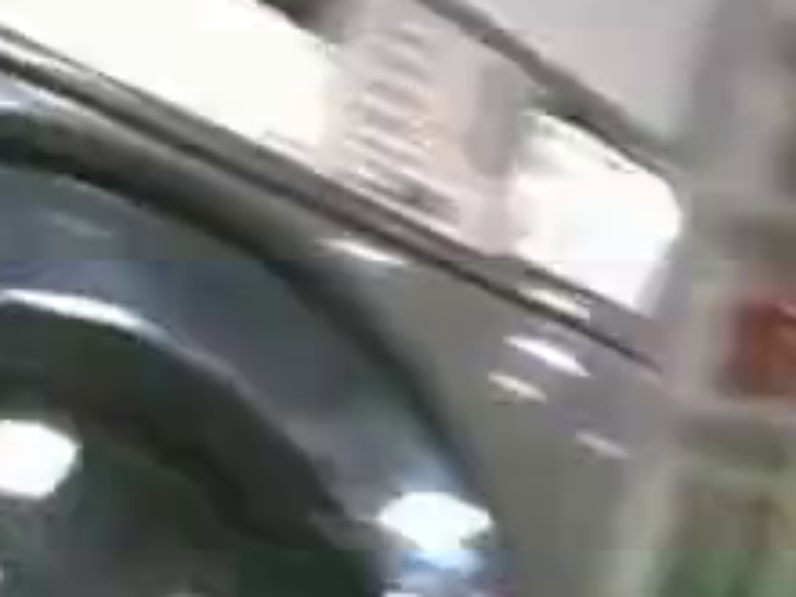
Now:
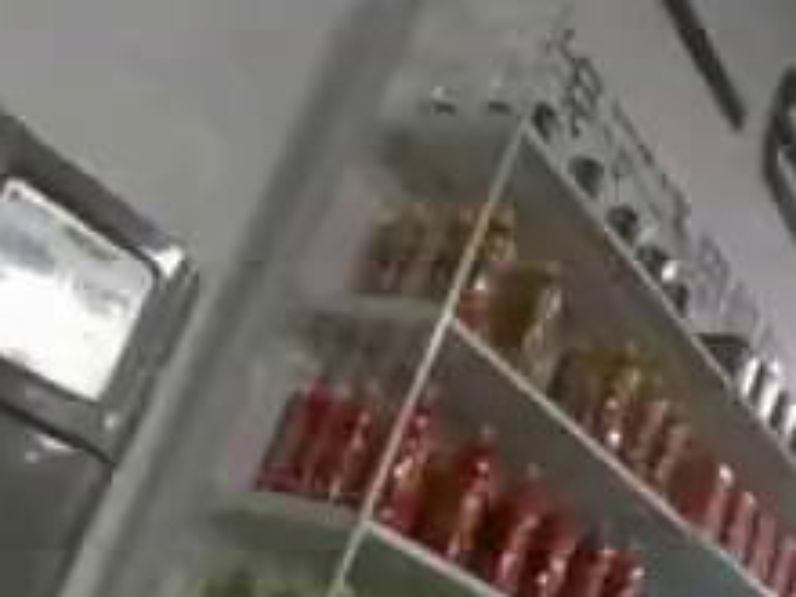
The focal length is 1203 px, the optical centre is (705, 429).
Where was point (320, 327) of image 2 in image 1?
[746, 231]
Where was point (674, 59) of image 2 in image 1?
out of view
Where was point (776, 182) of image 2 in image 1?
out of view
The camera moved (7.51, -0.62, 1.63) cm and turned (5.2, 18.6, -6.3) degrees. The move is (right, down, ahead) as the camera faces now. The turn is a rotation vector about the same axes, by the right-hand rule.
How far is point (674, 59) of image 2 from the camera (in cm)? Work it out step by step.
In image 1: out of view, so can't triangulate
Estimated depth ≈ 295.2 cm
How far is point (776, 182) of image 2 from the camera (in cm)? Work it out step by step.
In image 1: out of view, so can't triangulate
Estimated depth ≈ 354.9 cm
